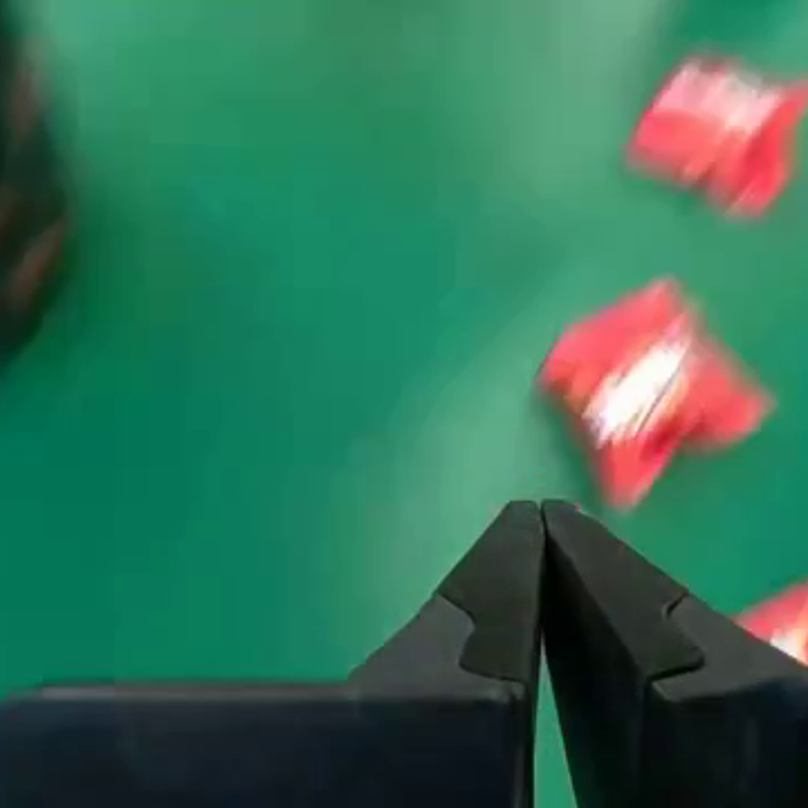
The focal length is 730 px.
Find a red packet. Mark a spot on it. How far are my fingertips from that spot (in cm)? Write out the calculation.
Where the fingertips would meet: pixel (545, 537), depth ≈ 11.0 cm
Red packet: pixel (656, 391), depth ≈ 29.3 cm
Ahead = object depth − fingertip depth = 29.3 − 11.0 = 18.3 cm
Right of the fingertips ≈ 6.2 cm
Down from the fingertips ≈ -2.7 cm
Straight-line distance = √(ahead² + right² + down²) = √(18.3² + 6.2² + (-2.7)²) = 19.5 cm
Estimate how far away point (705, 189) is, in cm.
34.6
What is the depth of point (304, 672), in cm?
24.6
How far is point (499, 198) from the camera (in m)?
0.322
